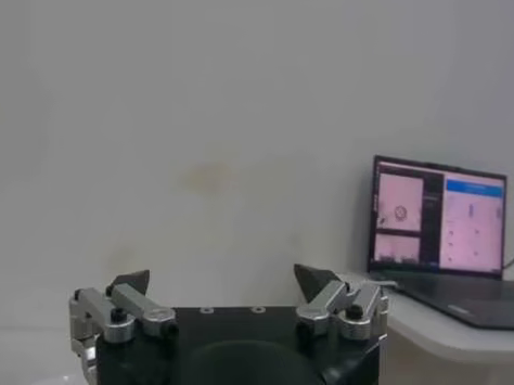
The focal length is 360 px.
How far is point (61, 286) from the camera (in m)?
0.685
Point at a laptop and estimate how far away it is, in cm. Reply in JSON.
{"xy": [437, 227], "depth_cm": 77.7}
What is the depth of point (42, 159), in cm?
66.9
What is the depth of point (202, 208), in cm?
72.5
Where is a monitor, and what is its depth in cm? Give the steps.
Pixel: (437, 202)
Opposite edges: (434, 270), (441, 165)
Size in the image = √((441 - 434)² + (270 - 165)²) = 105 px
Real size ≈ 23.0 cm
Depth = focal length · real size / size in the image = 360 · 23.0 / 105 = 78.9 cm
